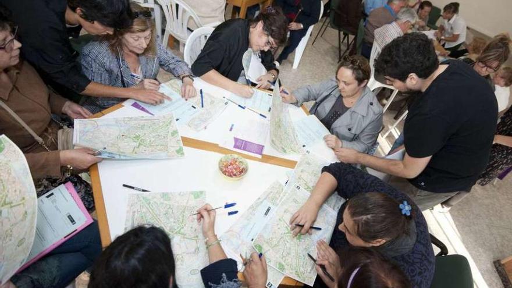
Prompt: For a 0.99 ft opening, is the woman writing on map @ (133, 62) narrow enough? Return JSON.
Response: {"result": false}

Prompt: Let me know the depth of the map on table @ (131, 137). (Unit: feet) Return JSON.
Response: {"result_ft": 4.1}

Prompt: Quick one: depth of the blue pen @ (224, 207)? (Unit: feet) Return JSON.
Response: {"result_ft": 3.8}

Prompt: What's the overall length of the map on table @ (131, 137)? (Unit: feet) Return JSON.
Response: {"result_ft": 1.3}

